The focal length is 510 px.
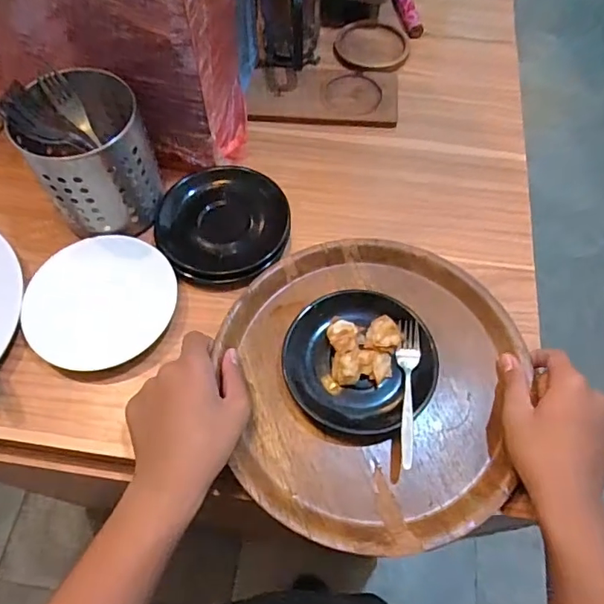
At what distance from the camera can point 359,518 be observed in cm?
42.9

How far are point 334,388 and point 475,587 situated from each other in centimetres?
107.1

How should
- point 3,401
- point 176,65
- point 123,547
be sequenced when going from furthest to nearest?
1. point 176,65
2. point 3,401
3. point 123,547

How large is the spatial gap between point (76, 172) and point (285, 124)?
0.270m

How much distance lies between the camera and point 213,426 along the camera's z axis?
0.413 m

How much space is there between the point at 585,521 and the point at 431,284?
24.6 cm

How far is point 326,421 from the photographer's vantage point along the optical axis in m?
0.455

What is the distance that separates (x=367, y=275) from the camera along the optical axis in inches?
20.98

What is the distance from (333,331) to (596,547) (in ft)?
0.858

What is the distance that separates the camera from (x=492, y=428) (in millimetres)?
464

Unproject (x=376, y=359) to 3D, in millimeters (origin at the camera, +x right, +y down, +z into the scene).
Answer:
(69, 53, 475)

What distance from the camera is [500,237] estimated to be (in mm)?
578

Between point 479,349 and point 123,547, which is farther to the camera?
point 479,349

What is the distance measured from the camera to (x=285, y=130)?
63.4cm

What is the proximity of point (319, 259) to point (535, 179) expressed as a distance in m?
1.704

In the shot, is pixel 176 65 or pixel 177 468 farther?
pixel 176 65

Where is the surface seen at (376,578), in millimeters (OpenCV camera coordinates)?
(183, 675, 1254)

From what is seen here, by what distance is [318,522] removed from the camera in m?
0.417

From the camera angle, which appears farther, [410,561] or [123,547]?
[410,561]

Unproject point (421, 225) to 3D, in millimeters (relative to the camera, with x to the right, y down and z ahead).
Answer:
(142, -92, 610)

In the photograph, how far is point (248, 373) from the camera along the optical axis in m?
0.487

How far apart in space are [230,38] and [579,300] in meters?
1.641

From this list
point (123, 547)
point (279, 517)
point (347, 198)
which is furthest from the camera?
point (347, 198)
